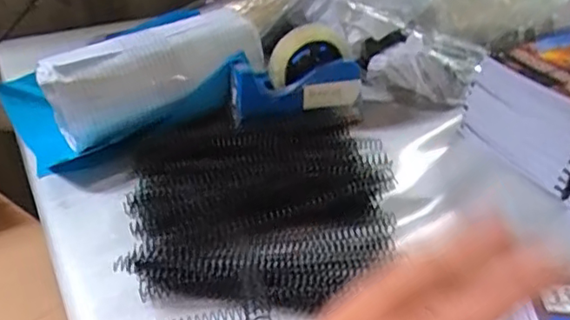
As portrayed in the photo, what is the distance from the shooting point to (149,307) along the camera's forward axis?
475 mm

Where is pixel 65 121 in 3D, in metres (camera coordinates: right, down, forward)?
(-0.244, -0.043, 0.648)

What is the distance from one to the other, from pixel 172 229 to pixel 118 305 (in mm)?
84

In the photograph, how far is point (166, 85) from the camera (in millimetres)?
680

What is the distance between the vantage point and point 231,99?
690 millimetres

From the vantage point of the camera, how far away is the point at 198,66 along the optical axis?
0.688 m

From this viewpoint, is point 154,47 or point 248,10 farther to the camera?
point 248,10

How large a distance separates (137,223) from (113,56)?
0.652 ft

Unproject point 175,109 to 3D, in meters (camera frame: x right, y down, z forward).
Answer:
(-0.126, -0.058, 0.670)

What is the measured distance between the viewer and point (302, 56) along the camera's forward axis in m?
0.688

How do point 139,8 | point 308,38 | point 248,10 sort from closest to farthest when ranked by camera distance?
point 308,38 → point 248,10 → point 139,8

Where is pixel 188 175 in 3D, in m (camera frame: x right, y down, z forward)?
(-0.098, 0.015, 0.592)

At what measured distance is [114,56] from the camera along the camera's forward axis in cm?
63.6

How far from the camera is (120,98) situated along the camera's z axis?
0.657 metres

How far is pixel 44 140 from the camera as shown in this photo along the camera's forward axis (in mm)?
682

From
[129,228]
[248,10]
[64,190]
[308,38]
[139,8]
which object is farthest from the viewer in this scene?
[139,8]

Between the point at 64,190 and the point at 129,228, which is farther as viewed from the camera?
the point at 64,190

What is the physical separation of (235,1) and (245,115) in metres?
0.205

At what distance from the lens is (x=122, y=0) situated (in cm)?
102.1

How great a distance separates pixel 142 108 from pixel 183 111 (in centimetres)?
4.7

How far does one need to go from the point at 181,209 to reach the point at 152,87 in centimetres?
18.7

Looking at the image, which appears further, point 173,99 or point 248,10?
point 248,10

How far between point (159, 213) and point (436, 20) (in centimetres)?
45.6
